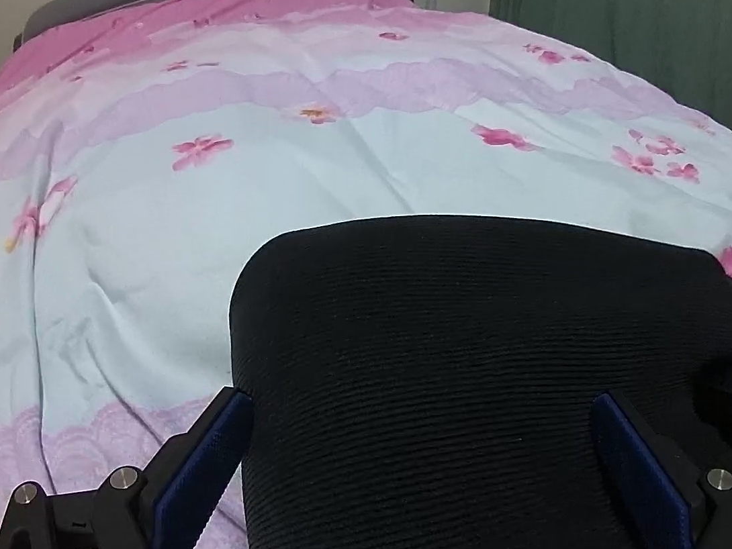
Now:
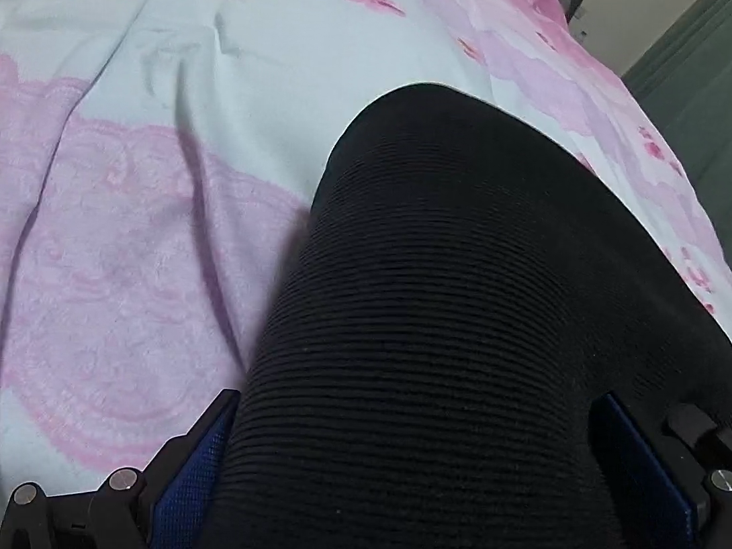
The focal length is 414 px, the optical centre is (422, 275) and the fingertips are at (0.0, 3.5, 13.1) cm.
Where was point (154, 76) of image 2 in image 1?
[77, 366]
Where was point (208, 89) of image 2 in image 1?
[119, 351]
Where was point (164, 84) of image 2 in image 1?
[88, 367]
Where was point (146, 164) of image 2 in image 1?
[114, 447]
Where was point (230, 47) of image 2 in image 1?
[115, 294]
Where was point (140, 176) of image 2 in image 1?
[116, 459]
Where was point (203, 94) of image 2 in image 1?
[115, 362]
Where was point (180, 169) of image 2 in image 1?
[140, 434]
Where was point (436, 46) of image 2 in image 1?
[275, 148]
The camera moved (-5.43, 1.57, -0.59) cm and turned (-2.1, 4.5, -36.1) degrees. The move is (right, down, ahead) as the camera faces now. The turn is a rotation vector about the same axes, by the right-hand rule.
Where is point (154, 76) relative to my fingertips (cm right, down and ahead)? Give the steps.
In image 1: (77, 366)
Lens distortion: too large to triangulate
Estimated depth ≈ 14.0 cm
Right of the camera ≈ -12.0 cm
Down from the camera ≈ -8.9 cm
Offset = (right, down, depth) − fingertips = (-12.0, -8.9, 14.0) − (0.0, 3.5, 13.1) = (-12.0, -12.4, 0.9) cm
Between the fingers? no
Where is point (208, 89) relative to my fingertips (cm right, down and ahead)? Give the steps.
In image 1: (119, 351)
Lens distortion: too large to triangulate
Estimated depth ≈ 15.0 cm
Right of the camera ≈ -9.3 cm
Down from the camera ≈ -8.1 cm
Offset = (right, down, depth) − fingertips = (-9.3, -8.1, 15.0) − (0.0, 3.5, 13.1) = (-9.3, -11.6, 1.9) cm
Between the fingers? no
